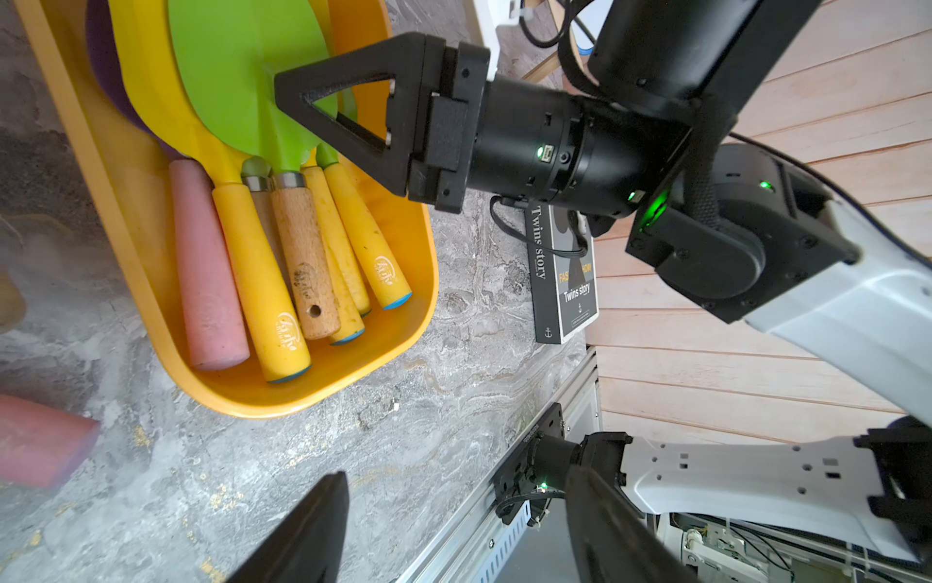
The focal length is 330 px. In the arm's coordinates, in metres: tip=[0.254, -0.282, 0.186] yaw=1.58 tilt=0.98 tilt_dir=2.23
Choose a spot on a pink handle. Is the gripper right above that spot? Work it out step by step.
Pink handle: pixel (218, 345)
Going straight down, the gripper lands at: (296, 416)
Error right in the picture ≈ -0.029 m
Error up in the picture ≈ 0.034 m
Picture right, in the arm's axes = (cos(yaw), sin(yaw)) = (cos(1.58), sin(1.58)) = (-0.009, 1.000)
Picture up, in the arm's axes = (-sin(yaw), cos(yaw)) = (-1.000, -0.009)
Move = error right · picture right + error up · picture up = -0.029 · (-0.009, 1.000) + 0.034 · (-1.000, -0.009) = (-0.034, -0.029) m
Goal = tip + move = (0.254, -0.282) + (-0.034, -0.029) = (0.220, -0.311) m
Distance to move = √((-0.034)² + (-0.029)²) = 0.045 m
Lined up (within 0.02 m)? 0.045 ≥ 0.02, so no
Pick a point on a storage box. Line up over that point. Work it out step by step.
Storage box: pixel (124, 164)
Going straight down, the gripper lands at: (296, 416)
Error right in the picture ≈ -0.061 m
Error up in the picture ≈ 0.116 m
Picture right, in the arm's axes = (cos(yaw), sin(yaw)) = (cos(1.58), sin(1.58)) = (-0.009, 1.000)
Picture up, in the arm's axes = (-sin(yaw), cos(yaw)) = (-1.000, -0.009)
Move = error right · picture right + error up · picture up = -0.061 · (-0.009, 1.000) + 0.116 · (-1.000, -0.009) = (-0.115, -0.062) m
Goal = tip + move = (0.254, -0.282) + (-0.115, -0.062) = (0.139, -0.344) m
Distance to move = √((-0.115)² + (-0.062)²) = 0.131 m
Lined up to begin with (within 0.02 m)? 0.131 ≥ 0.02, so no
